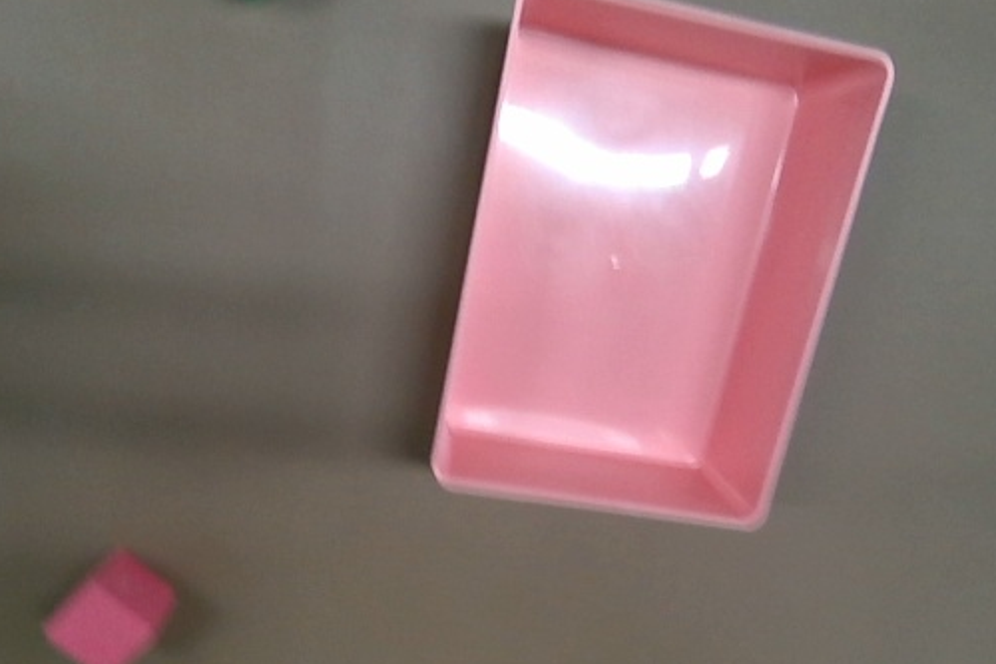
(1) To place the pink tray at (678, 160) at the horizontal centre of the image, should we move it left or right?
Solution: Left.
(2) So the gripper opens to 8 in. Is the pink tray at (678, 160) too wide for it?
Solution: Yep.
